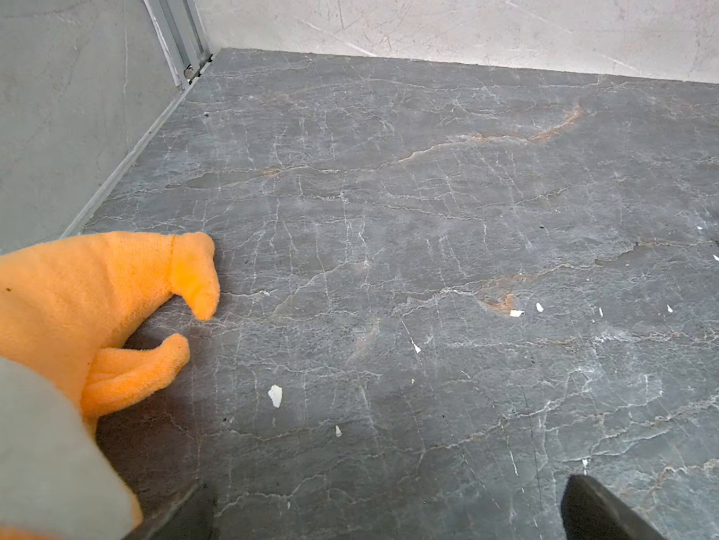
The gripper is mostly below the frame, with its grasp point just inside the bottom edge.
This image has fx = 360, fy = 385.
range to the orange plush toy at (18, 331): 120mm.
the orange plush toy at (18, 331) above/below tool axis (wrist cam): 26mm up.
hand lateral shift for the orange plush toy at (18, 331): 125mm to the left.
